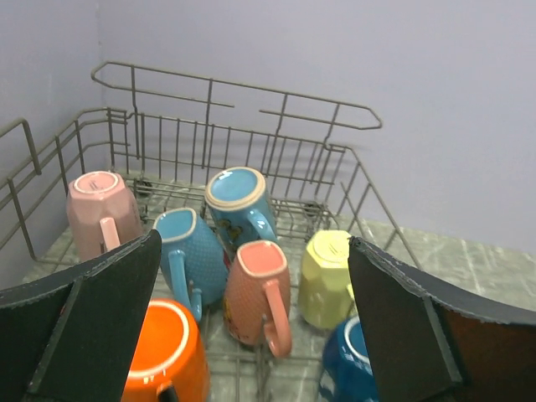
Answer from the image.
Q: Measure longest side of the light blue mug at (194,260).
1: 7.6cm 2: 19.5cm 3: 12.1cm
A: 3
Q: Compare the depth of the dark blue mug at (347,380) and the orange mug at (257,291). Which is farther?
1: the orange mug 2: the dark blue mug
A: 1
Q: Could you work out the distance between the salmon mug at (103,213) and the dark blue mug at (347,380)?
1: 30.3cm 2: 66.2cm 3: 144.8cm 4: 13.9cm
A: 1
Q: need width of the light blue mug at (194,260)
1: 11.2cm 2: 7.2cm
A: 2
